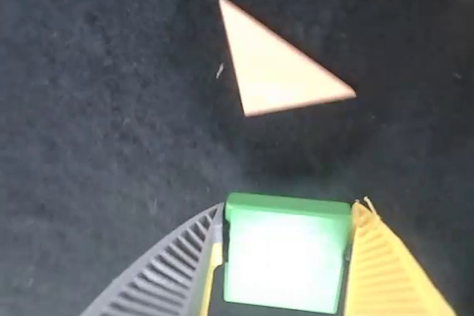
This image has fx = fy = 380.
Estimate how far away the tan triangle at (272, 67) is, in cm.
13.3
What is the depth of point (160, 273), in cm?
9.4
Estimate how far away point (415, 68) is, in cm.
14.1
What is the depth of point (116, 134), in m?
0.139
